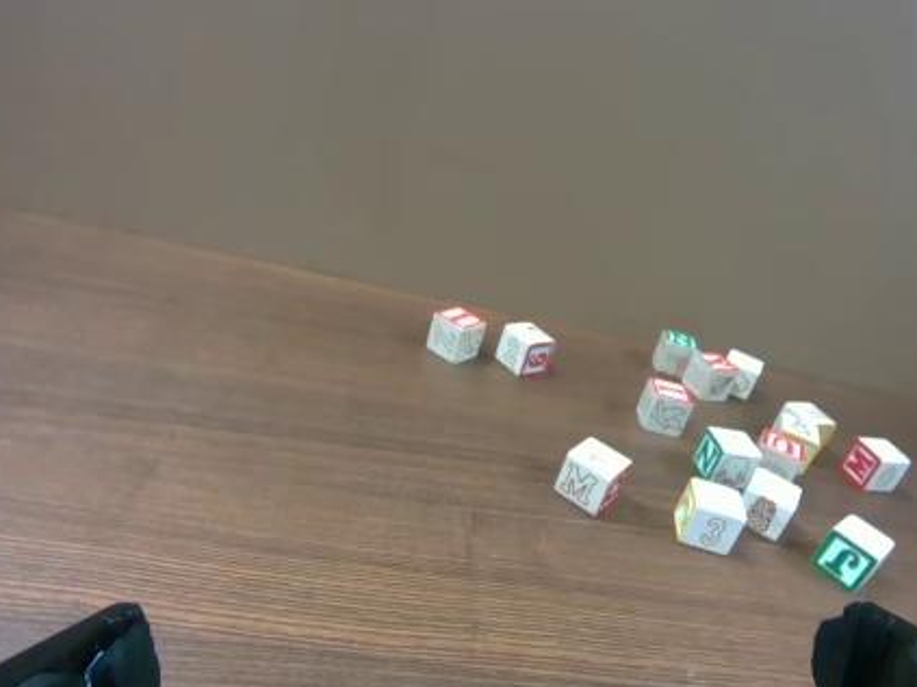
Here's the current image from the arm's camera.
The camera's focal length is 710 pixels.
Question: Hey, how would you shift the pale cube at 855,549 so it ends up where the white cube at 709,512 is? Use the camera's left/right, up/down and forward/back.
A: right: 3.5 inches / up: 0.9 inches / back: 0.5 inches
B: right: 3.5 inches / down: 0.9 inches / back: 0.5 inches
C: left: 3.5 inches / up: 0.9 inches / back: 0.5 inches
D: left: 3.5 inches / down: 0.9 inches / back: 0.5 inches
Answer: C

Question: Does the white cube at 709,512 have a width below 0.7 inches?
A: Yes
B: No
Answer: B

